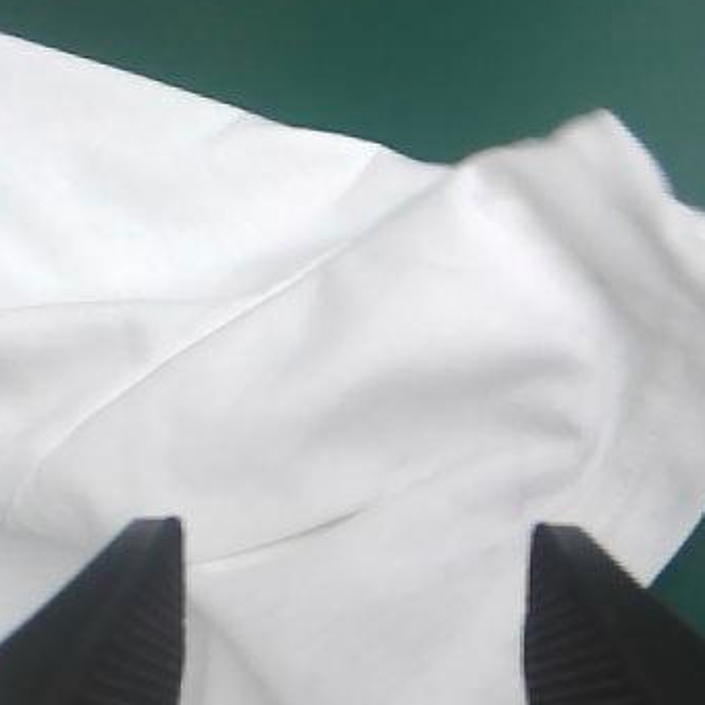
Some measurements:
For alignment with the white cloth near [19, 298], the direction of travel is left.
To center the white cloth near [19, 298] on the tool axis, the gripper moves 96 mm to the left and 26 mm down.
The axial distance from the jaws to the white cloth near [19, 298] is 180 mm.
